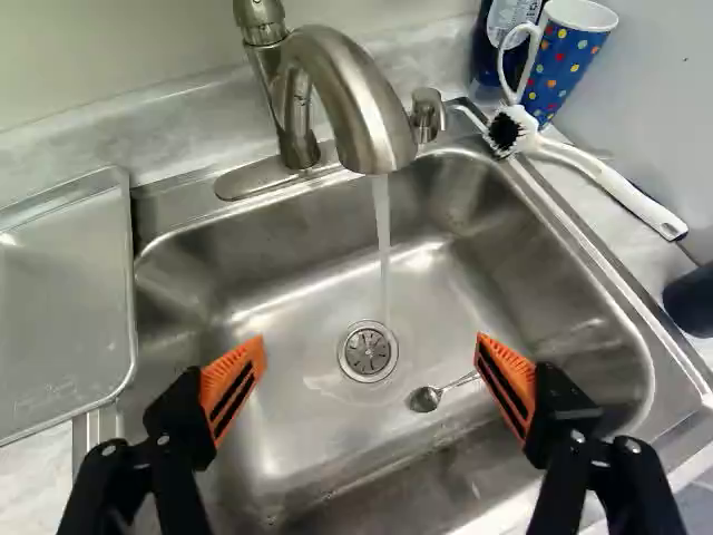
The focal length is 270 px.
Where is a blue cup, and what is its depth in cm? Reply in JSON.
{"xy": [573, 30], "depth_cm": 29.7}
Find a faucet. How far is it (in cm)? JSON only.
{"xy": [291, 61], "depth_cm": 19.5}
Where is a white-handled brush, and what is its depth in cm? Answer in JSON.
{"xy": [514, 133], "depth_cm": 36.3}
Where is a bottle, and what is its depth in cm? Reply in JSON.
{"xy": [498, 16], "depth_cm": 35.7}
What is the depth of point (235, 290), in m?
0.48
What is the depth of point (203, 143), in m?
0.39
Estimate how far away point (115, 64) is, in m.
0.30
